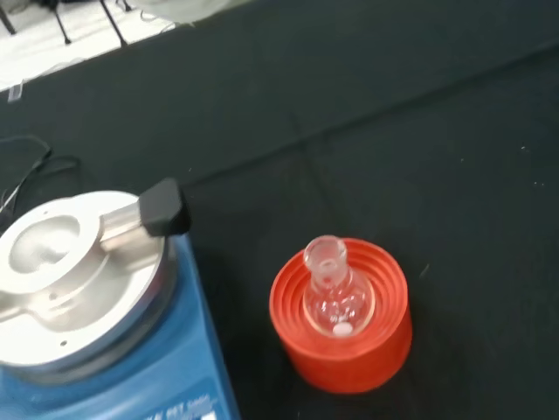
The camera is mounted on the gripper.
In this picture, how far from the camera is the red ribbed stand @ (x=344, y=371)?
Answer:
Roughly 34.0 centimetres from the viewpoint.
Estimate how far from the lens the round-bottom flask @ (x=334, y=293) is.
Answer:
I'd estimate 34.2 centimetres.
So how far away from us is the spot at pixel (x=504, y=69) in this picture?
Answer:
Roughly 56.0 centimetres from the viewpoint.
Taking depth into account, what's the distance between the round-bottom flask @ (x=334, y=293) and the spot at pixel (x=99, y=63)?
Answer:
Roughly 58.3 centimetres in a straight line.
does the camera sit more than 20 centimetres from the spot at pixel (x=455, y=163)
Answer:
Yes.
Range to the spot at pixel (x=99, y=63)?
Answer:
It's roughly 77.0 centimetres from the lens.
